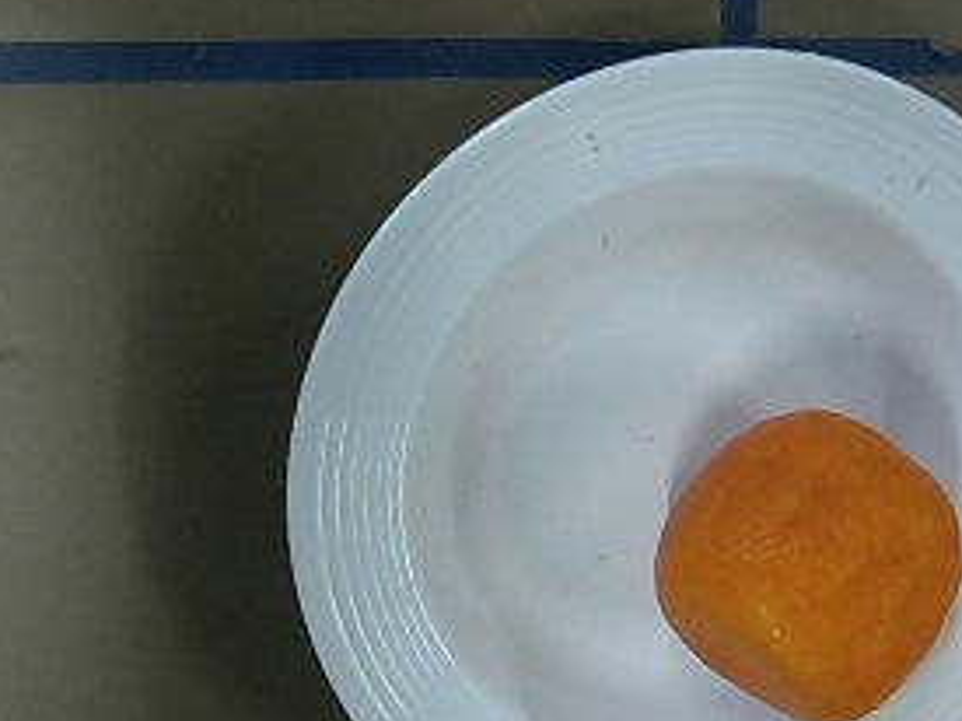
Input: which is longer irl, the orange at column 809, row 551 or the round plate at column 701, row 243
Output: The round plate.
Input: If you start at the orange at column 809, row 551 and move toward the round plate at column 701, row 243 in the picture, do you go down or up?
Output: Up.
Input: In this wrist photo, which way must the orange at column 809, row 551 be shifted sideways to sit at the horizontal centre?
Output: Left.
